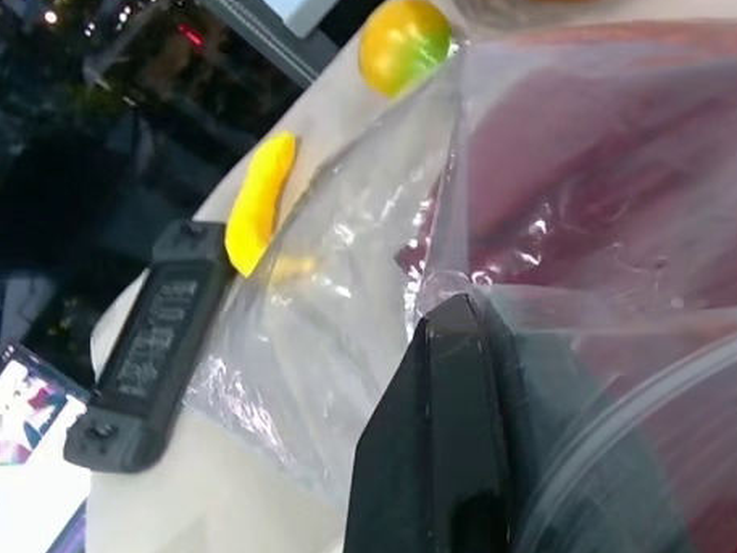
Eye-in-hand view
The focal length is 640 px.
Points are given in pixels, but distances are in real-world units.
range the spot at column 418, row 403 to the spot at column 510, row 366 ... 0.5 in
the spot at column 154, row 444 distance from the spot at column 241, row 199 ... 7.7 in
the spot at column 455, row 402 observed depth ... 2.7 in
lens-to-spot at column 154, row 444 distance ... 18.2 in
the spot at column 370, row 552 depth from viewpoint ... 2.4 in
the spot at column 452, row 41 z distance from camera ... 16.0 in
